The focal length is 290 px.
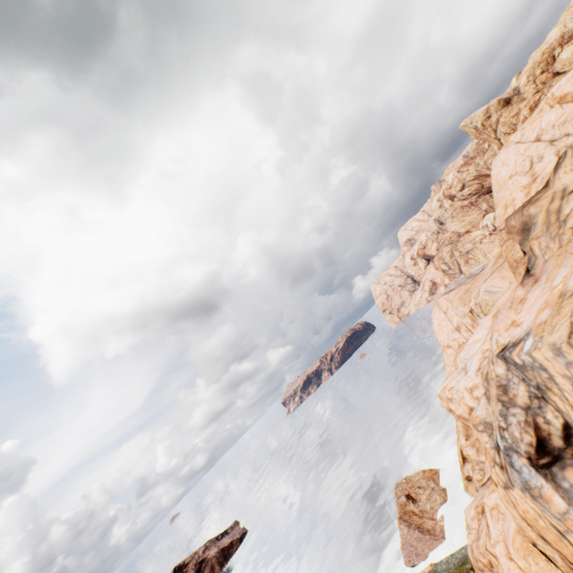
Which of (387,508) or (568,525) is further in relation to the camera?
(387,508)

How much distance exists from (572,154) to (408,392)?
7295 centimetres

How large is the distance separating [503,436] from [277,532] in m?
84.2

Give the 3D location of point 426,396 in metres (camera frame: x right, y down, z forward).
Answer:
(33.38, 26.13, 68.25)

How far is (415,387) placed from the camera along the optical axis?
7738 centimetres

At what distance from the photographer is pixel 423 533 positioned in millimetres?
36812

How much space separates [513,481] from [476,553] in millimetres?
21251

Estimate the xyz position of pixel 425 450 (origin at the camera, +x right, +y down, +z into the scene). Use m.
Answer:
(25.15, 29.68, 51.75)

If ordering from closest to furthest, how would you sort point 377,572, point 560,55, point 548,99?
point 548,99 → point 377,572 → point 560,55

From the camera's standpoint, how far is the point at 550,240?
55.1 ft

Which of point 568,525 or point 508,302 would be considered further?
point 508,302

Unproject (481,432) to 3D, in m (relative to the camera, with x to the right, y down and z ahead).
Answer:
(9.47, 7.12, 13.94)

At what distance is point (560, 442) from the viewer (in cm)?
959

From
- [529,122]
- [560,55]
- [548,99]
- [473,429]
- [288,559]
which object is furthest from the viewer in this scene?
[560,55]

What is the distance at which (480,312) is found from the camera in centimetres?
2756

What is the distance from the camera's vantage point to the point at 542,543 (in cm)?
1361

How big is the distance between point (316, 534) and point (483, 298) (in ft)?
196

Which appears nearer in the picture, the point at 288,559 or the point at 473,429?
the point at 473,429

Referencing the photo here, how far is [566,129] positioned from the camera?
991 inches

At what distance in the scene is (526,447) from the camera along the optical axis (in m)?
10.4

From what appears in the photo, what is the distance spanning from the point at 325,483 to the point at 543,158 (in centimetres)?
7983

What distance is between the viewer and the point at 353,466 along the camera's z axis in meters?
69.4

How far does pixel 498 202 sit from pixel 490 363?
25409mm
